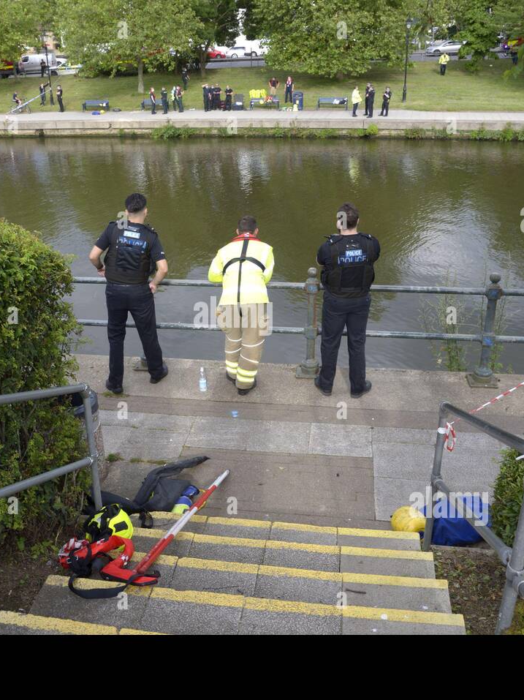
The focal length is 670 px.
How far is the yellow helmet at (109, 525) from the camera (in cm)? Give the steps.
Opposite edges: (84, 527), (134, 527)
Actual size ≈ 30.6 cm
Size in pixels = 134 - 84 = 50 px
Depth = focal length * actual size / size in pixels = 670 * 30.6 / 50 = 410.0 cm
